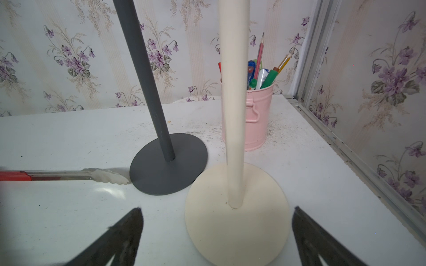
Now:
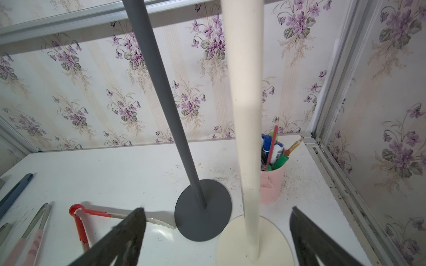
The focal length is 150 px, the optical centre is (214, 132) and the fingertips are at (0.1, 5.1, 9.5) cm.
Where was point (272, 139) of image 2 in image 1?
[256, 63]
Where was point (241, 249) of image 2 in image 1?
[220, 196]
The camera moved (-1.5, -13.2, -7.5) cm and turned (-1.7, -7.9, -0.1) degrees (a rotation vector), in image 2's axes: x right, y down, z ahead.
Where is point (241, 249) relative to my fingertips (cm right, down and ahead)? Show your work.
Same point in image 1: (220, 196)
Lens distortion: small, but non-square pixels can throw off triangulation
Depth ≈ 29.5 cm
Right of the camera ≈ 5.4 cm
Down from the camera ≈ 21.6 cm
Offset = (right, down, depth) - fingertips = (5.4, 21.6, 29.5) - (0.1, 5.1, 9.5) = (5.3, 16.5, 20.0) cm
Is that point where the fingertips would close? no
